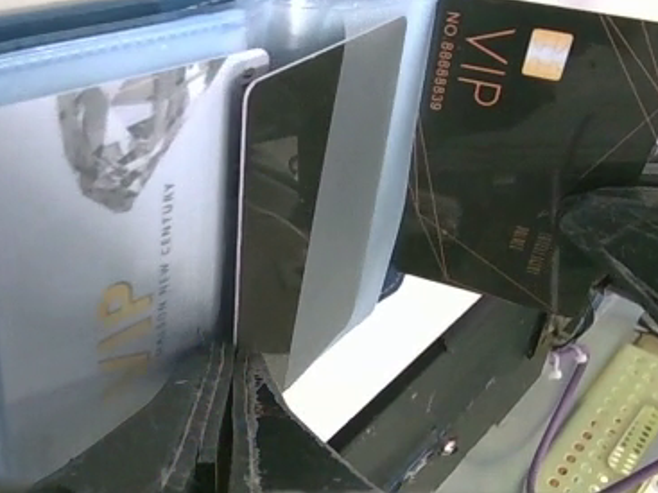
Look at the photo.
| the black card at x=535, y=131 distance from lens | 17.2 cm |
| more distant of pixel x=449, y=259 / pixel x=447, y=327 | pixel x=447, y=327 |
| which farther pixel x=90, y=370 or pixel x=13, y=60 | pixel x=90, y=370 |
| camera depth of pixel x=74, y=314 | 10.9 cm |
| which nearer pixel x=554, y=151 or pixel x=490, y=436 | pixel x=554, y=151 |
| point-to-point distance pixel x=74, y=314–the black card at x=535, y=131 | 11.6 cm |
